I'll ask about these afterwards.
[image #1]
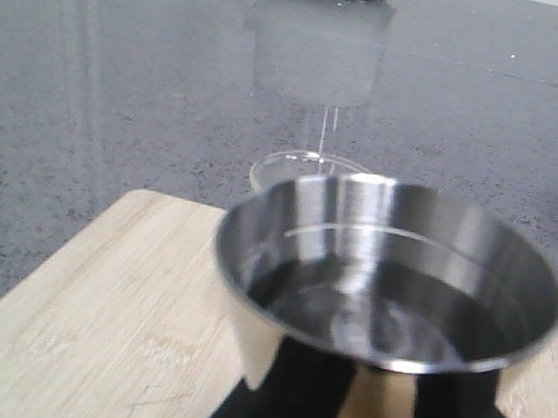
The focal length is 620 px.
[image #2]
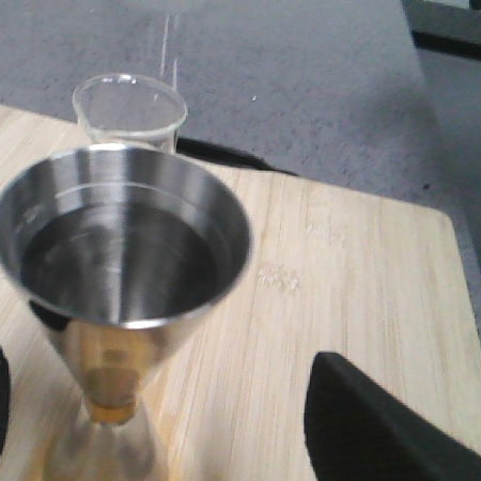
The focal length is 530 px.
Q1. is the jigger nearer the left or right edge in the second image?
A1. Left.

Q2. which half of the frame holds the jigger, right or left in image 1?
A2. Right.

